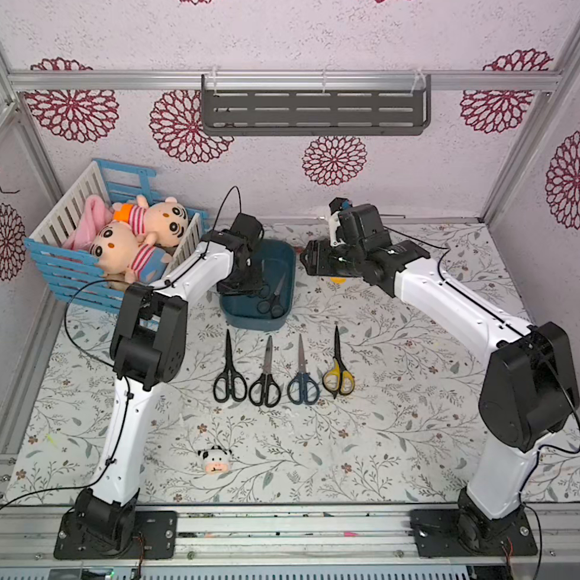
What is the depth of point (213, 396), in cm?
91.3
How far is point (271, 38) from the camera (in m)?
0.91
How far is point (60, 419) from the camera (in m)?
0.89
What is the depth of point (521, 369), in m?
0.47
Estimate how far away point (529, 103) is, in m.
1.04
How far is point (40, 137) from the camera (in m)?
1.06
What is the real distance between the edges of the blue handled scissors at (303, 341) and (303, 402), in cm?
13.6
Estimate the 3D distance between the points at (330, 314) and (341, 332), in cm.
5.5
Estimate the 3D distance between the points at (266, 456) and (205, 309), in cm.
36.2
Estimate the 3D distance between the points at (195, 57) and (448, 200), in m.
0.79
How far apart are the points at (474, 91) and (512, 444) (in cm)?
81.9
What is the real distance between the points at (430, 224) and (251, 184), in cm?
51.8
